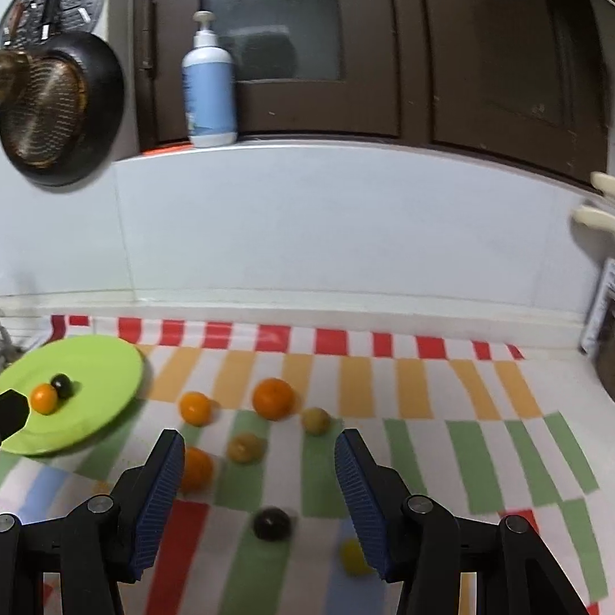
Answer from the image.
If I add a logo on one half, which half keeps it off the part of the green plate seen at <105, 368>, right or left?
right
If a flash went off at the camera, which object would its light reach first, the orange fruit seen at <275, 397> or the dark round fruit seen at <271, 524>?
the dark round fruit
